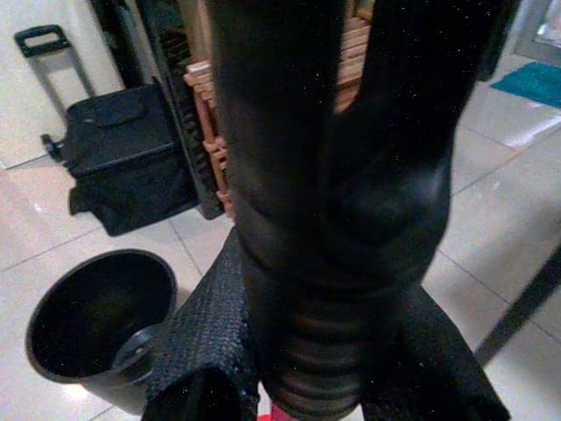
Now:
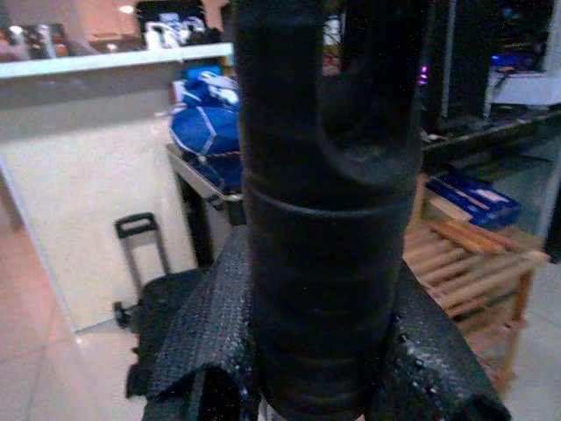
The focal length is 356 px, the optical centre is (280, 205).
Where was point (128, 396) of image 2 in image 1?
[72, 214]
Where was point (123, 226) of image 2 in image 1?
[27, 42]
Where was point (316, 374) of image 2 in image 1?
on the gripper
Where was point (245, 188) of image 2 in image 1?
on the gripper
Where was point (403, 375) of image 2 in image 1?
on the gripper
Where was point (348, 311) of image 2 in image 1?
on the gripper
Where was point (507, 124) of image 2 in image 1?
out of view
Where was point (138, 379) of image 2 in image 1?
[80, 198]
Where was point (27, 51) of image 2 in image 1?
out of view
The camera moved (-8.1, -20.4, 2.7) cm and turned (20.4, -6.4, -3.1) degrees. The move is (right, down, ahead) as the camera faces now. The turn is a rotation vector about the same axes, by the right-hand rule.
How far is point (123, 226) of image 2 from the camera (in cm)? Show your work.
Same point in image 1: (27, 42)
Lens distortion: small
Corrected for the turn = (27, 42) rotated by (-20.4, 6.4, 3.1) degrees = (106, 174)
Parallax in y = 174 - 226 = -52 px
Pixels from centre = 174 - 205 = -31 px
Depth = (focal length * move down - pixels from centre * move ahead) / parallax = (356 * (-20.4) - (-31) * 2.7) / (-52) = (-7262.4 - (-83.7)) / (-52) = -7178.7 / (-52) = 138.1 cm
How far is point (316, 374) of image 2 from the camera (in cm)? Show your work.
Same point in image 1: it moves with the camera, so can't triangulate
Estimated depth ≈ 6.3 cm
